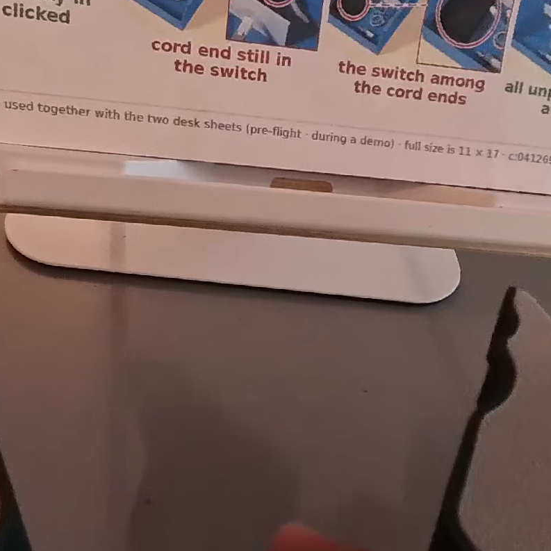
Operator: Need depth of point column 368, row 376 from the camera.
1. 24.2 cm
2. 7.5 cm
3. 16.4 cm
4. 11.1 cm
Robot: 1
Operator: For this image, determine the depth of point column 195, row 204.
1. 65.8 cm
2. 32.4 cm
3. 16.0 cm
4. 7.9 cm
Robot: 3
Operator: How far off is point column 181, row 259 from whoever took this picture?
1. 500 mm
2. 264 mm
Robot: 2
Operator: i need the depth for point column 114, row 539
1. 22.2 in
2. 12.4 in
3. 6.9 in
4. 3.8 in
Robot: 3
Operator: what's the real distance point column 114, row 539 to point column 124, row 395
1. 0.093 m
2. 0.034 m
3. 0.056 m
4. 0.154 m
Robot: 3
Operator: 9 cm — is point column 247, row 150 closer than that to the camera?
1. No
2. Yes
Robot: 1
